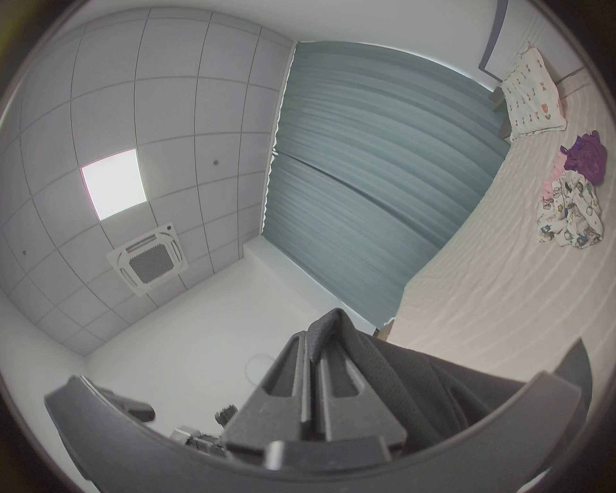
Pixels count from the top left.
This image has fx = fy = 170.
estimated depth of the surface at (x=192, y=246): 219.4 centimeters.
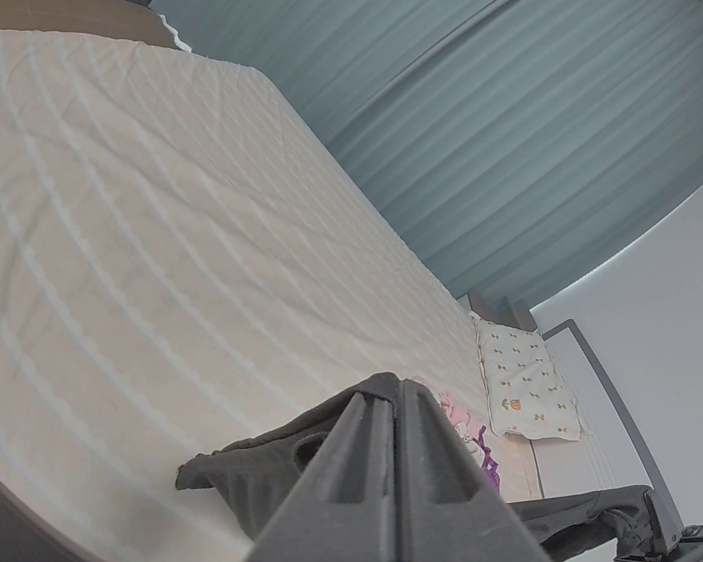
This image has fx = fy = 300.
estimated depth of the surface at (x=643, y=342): 98.0 centimeters.
